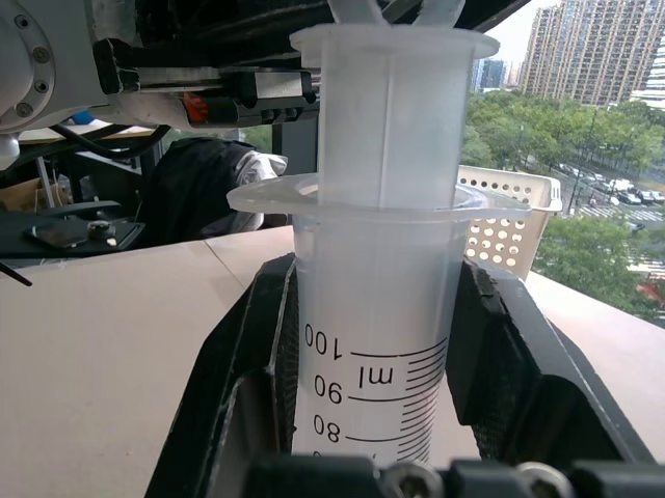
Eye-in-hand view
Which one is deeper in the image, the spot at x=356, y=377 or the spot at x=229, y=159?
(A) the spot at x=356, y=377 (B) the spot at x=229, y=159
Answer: B
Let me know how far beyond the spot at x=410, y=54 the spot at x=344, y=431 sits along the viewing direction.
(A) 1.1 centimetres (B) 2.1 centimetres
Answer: B
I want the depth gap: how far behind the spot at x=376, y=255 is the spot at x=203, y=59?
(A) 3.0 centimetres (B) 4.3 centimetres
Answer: B
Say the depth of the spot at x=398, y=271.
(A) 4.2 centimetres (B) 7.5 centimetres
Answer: B
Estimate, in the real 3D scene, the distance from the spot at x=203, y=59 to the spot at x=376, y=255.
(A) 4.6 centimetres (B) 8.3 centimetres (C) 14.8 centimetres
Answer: B
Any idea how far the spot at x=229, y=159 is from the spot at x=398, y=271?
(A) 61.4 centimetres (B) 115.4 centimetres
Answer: B
